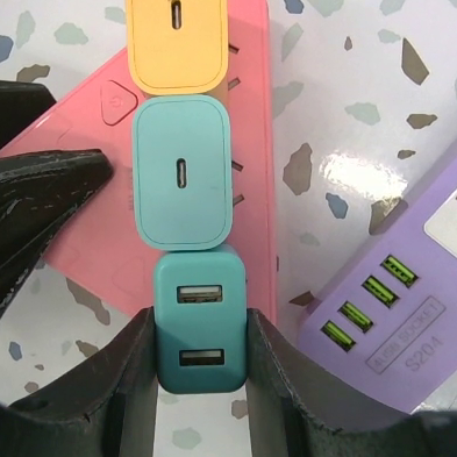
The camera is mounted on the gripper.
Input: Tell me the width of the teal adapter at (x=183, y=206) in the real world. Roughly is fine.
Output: 3 cm.
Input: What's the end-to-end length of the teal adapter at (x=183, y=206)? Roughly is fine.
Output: 4 cm.
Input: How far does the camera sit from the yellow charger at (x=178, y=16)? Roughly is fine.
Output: 12 cm.
